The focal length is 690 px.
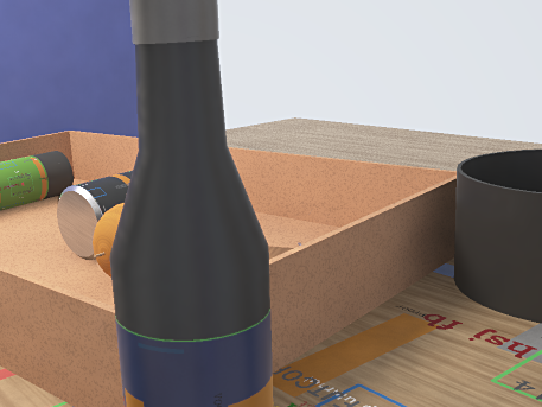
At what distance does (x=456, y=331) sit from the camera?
0.502 m

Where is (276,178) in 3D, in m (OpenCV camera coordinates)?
(0.006, -0.028, 0.778)

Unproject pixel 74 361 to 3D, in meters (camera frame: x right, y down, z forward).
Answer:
(-0.116, 0.093, 0.393)

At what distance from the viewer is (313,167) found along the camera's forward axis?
2.443 feet

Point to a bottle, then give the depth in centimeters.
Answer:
[191, 283], 23.0 centimeters

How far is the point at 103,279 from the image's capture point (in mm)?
604

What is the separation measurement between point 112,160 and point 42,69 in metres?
0.182

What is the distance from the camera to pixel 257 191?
0.800m

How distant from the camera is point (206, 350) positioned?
237mm

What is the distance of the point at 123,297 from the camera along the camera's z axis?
0.241 m

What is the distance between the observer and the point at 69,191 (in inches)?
25.27

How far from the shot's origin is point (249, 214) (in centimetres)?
24.7

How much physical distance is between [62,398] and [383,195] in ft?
1.302
